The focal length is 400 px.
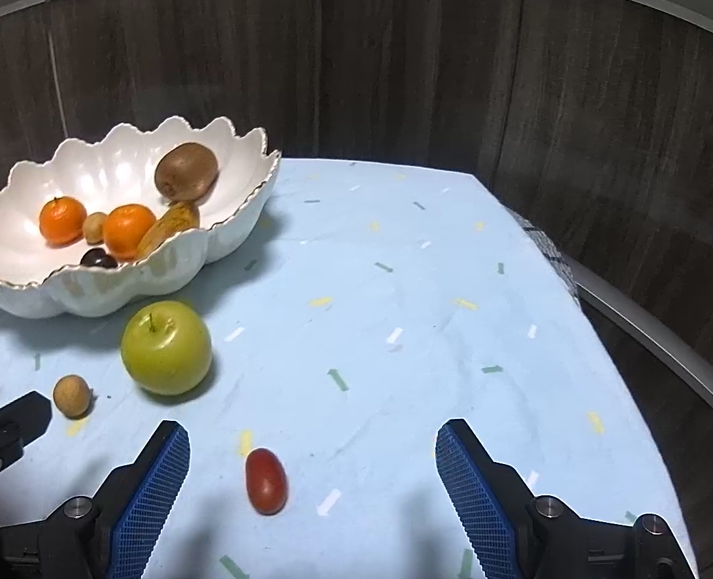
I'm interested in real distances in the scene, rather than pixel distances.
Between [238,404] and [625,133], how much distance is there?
16.50 inches

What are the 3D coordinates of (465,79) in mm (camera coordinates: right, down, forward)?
(142, -264, 446)

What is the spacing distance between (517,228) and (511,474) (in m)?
0.30

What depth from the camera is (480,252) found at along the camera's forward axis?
0.32 metres

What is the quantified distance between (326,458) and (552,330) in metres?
0.17

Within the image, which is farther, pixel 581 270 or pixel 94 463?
pixel 581 270

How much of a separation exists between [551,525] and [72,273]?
0.21 meters

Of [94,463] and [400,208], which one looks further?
[400,208]

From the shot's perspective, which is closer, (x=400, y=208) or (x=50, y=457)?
(x=50, y=457)

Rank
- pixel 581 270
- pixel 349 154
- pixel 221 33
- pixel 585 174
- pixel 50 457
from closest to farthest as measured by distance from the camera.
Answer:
pixel 50 457
pixel 585 174
pixel 581 270
pixel 221 33
pixel 349 154

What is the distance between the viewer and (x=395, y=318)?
25.4cm

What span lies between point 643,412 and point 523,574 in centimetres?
47.0

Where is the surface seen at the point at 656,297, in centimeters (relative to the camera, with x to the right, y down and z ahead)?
(32.8, 0.1, 34.9)

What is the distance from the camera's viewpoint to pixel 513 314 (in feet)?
0.87

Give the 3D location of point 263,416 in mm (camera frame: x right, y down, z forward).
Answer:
(-46, 63, 189)

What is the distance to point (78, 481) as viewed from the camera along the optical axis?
0.465 feet

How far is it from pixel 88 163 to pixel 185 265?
0.830 ft

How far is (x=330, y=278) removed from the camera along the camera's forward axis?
0.28 m

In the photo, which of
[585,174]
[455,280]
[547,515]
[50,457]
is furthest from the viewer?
[585,174]

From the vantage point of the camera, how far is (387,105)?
0.57 m

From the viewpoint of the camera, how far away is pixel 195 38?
0.49 meters

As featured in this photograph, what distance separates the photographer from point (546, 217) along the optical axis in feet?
1.43

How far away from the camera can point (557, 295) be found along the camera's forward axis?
10.99 inches
